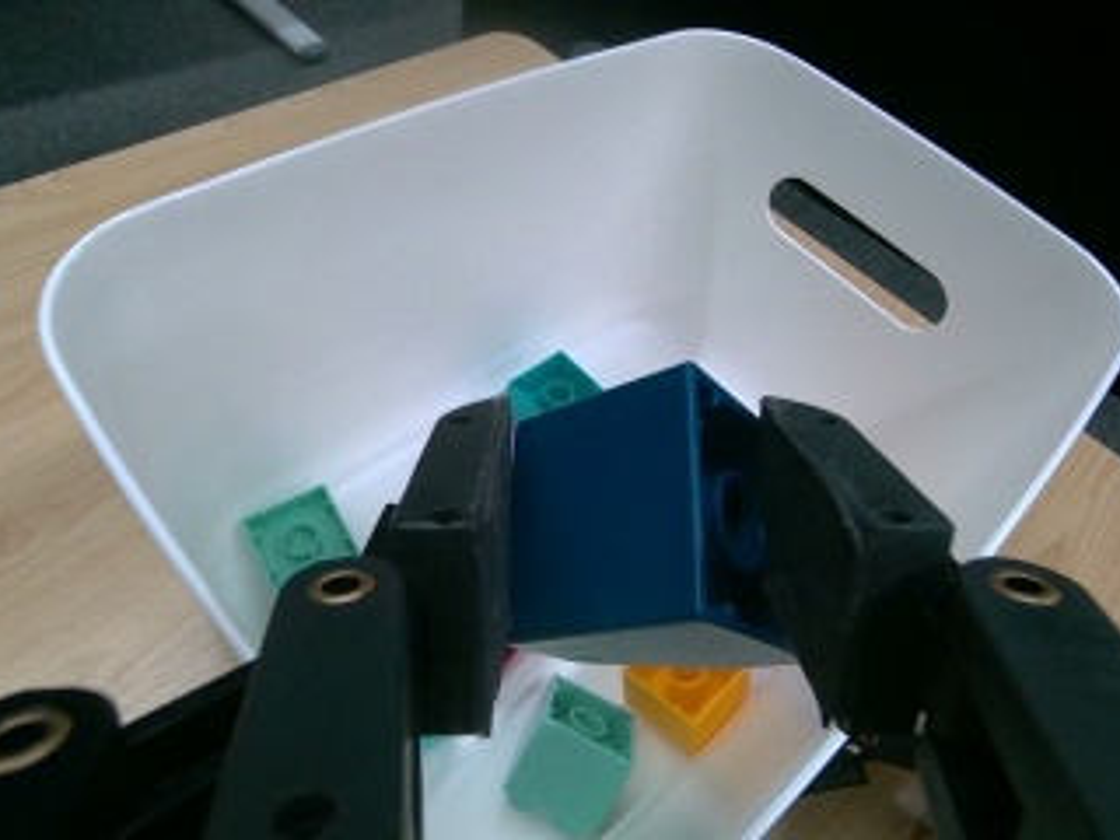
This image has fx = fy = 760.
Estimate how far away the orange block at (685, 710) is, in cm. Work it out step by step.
Physical size ~ 3.4 cm
Edge pixels: (633, 708), (735, 712)
Size in pixels = sqrt((735 - 633)**2 + (712 - 708)**2) = 102 px
Distance = focal length * physical size / size in pixels = 760 * 3.4 / 102 = 25.3 cm
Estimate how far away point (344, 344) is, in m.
0.256
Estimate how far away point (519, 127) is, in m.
0.245
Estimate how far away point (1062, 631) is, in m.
0.062
